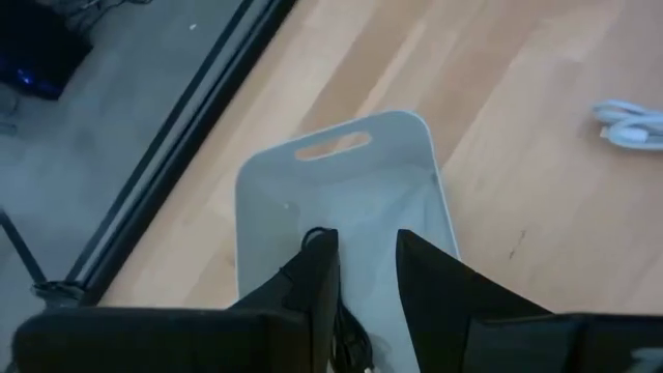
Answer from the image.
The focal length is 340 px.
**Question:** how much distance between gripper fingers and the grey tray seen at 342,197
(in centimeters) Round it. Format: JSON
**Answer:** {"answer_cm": 19}

